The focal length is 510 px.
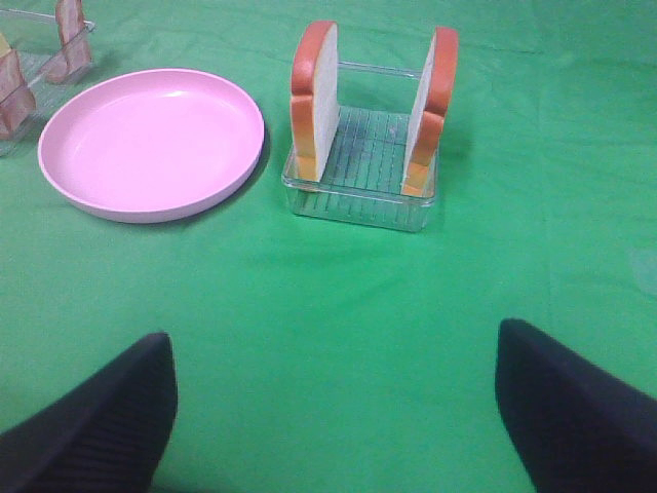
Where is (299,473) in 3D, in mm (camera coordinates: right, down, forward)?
(-18, 157, 331)

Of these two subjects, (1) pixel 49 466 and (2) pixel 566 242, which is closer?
(1) pixel 49 466

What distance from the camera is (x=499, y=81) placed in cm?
61.4

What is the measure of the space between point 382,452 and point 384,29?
1.764 feet

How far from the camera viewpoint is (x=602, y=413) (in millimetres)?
80

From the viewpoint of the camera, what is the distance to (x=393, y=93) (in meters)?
0.574

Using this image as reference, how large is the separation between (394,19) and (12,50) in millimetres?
458

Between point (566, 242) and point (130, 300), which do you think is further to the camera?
point (566, 242)

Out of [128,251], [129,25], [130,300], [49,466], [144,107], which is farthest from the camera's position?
[129,25]

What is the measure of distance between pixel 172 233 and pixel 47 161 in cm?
13.5

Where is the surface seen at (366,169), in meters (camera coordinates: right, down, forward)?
(0.039, -0.058, 0.509)

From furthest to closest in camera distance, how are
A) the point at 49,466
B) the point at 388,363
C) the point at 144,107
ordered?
1. the point at 144,107
2. the point at 388,363
3. the point at 49,466

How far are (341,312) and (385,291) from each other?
42mm

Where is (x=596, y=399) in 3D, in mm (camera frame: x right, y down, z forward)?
(43, 27, 83)

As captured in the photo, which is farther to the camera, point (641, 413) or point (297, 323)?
point (297, 323)

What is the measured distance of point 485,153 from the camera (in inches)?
20.92

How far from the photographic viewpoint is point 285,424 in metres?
0.350

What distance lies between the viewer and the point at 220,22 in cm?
68.2

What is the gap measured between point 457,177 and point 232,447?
31.9 centimetres

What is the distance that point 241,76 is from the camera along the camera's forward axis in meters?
0.606

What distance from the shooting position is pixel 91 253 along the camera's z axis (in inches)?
17.13

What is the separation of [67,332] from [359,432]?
229mm

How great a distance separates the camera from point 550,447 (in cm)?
9.7
